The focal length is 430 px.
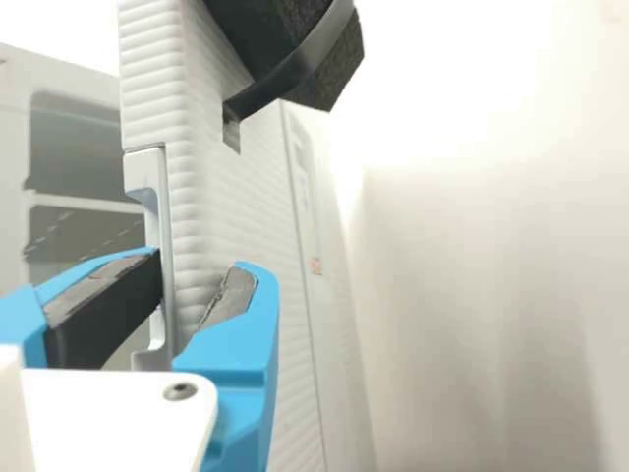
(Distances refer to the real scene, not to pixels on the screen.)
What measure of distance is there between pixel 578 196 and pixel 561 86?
93 mm

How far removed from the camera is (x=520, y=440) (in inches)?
12.80

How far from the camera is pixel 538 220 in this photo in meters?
0.343

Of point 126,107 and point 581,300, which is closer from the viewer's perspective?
point 126,107

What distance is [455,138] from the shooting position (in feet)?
1.272

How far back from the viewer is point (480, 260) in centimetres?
36.0

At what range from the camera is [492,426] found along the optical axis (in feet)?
1.101

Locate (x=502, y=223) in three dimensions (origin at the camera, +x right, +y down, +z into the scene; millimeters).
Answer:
(152, -10, 356)

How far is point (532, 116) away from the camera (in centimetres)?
35.8

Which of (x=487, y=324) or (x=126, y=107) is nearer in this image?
(x=126, y=107)

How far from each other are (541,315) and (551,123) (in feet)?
0.506

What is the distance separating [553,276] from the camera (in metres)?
0.331

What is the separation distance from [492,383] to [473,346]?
3.0cm

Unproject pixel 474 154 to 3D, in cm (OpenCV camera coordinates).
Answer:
(13.6, -7.1, 37.7)

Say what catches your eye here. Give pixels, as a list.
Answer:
- door (197, 206)

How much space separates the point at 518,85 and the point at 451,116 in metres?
0.058

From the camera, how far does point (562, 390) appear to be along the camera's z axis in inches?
12.48

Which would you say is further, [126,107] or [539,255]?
[539,255]
